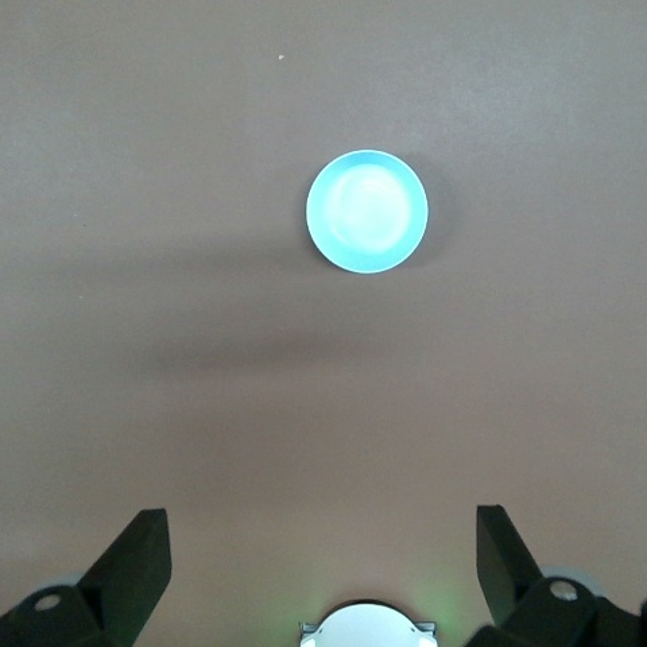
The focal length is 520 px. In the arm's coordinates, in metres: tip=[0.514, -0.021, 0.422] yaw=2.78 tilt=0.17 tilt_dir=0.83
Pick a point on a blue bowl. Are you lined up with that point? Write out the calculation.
Blue bowl: at (367, 212)
Going straight down, the gripper lands at: (369, 273)
Gap right in the picture ≈ -0.002 m
Gap up in the picture ≈ 0.065 m
Picture right, in the arm's axes = (cos(yaw), sin(yaw)) = (cos(2.78), sin(2.78)) = (-0.935, 0.354)
Picture up, in the arm's axes = (-sin(yaw), cos(yaw)) = (-0.354, -0.935)
Move = gap right · picture right + gap up · picture up = -0.002 · (-0.935, 0.354) + 0.065 · (-0.354, -0.935) = (-0.021, -0.061) m
Target = tip + move = (0.514, -0.021) + (-0.021, -0.061) = (0.493, -0.082) m
Distance to move = √((-0.021)² + (-0.061)²) = 0.065 m
Lined up (within 0.02 m)? 0.065 ≥ 0.02, so no
